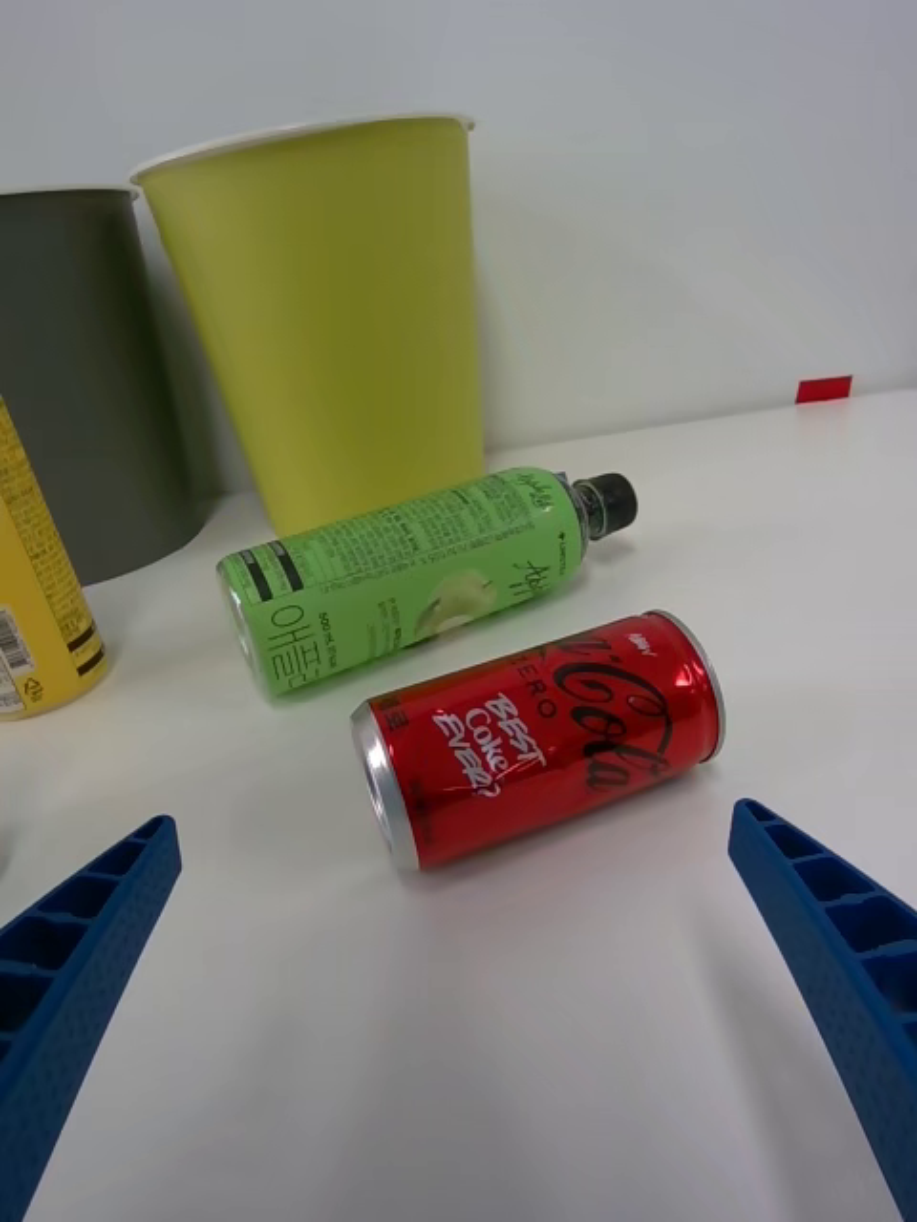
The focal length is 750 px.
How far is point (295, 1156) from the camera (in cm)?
16.1
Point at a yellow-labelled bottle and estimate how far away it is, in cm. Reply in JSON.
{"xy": [48, 642], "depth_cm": 34.1}
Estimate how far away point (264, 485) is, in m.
0.50
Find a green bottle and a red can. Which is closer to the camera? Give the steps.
Green bottle: pixel (295, 613), depth: about 30.2 cm
Red can: pixel (444, 770), depth: about 20.4 cm
Depths: 20.4 < 30.2
Closer to the camera: red can
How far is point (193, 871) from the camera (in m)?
0.24
